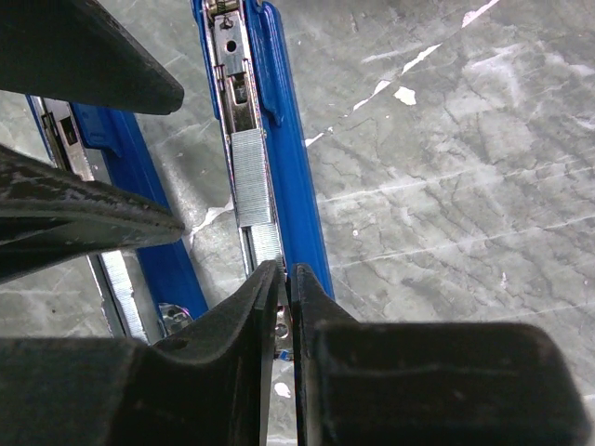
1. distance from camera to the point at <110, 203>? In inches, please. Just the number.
3.8
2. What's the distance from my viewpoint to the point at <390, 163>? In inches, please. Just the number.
6.6
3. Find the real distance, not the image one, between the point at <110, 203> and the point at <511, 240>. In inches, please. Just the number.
5.8
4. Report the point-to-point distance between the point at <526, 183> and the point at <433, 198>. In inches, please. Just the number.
1.4
